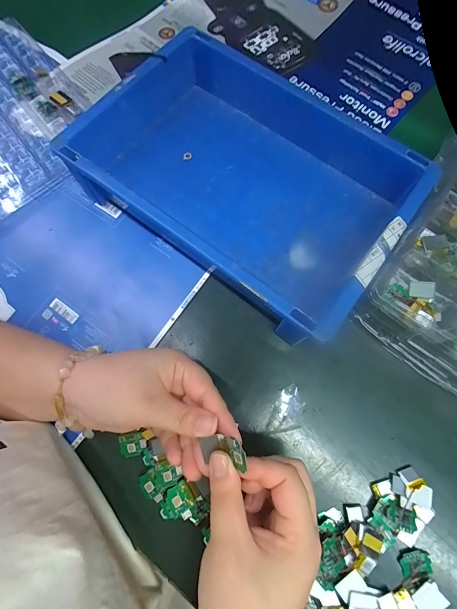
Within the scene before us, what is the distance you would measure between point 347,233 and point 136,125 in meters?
0.25

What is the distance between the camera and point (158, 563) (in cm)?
26.0

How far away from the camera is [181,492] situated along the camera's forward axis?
25.7cm

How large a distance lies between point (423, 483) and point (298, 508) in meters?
0.14

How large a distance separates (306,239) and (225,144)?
0.479 feet

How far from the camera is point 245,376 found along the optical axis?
296 millimetres

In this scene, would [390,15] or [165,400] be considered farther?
[390,15]

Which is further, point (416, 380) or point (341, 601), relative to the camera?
point (416, 380)

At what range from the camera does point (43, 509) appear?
0.614ft

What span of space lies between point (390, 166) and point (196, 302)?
245 millimetres

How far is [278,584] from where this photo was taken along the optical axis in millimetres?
175

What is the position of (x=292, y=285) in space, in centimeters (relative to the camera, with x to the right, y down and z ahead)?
(6.3, -1.8, 30.0)

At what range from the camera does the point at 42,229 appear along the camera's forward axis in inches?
13.33

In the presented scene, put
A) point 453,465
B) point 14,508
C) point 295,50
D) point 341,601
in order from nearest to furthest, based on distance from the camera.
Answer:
point 14,508 → point 341,601 → point 453,465 → point 295,50

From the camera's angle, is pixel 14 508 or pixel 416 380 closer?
pixel 14 508

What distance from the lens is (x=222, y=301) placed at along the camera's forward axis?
31.5 centimetres

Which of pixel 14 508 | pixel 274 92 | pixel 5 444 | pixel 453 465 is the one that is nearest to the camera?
pixel 14 508

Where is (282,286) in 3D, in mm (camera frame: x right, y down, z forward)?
(52, -17, 301)

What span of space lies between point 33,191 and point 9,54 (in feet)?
0.69

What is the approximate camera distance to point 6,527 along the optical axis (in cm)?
16.5

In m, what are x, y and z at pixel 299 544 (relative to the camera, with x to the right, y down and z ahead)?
(0.042, 0.142, 0.183)

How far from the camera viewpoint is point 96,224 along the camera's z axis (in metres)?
0.34

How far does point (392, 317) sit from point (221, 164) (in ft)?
0.78
